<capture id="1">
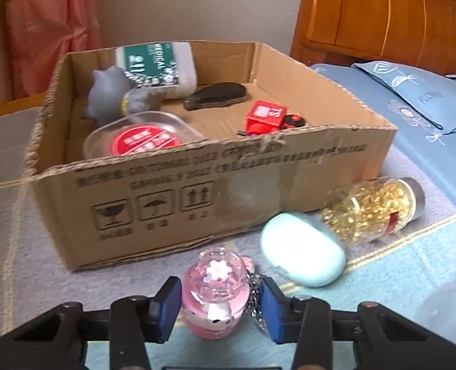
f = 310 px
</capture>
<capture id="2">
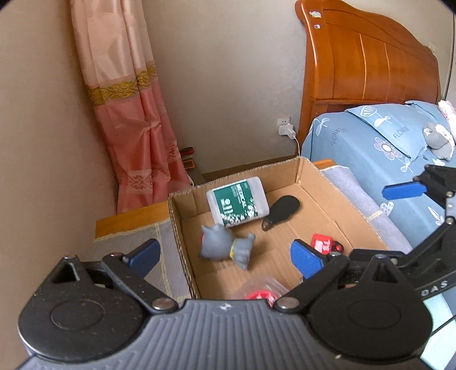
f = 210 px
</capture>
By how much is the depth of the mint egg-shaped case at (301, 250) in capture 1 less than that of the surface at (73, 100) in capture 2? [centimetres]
24.1 cm
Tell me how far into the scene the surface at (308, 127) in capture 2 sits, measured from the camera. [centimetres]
98.2 cm
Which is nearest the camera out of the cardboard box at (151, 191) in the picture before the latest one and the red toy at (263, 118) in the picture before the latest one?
The cardboard box
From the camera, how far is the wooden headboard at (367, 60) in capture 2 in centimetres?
79.0 cm
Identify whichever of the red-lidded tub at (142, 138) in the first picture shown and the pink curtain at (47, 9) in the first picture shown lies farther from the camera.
The pink curtain
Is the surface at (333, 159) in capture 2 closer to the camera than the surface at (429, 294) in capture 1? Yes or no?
No
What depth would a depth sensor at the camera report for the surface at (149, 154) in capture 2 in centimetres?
66.2 cm
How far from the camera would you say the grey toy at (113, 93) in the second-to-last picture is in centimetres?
25.1 cm
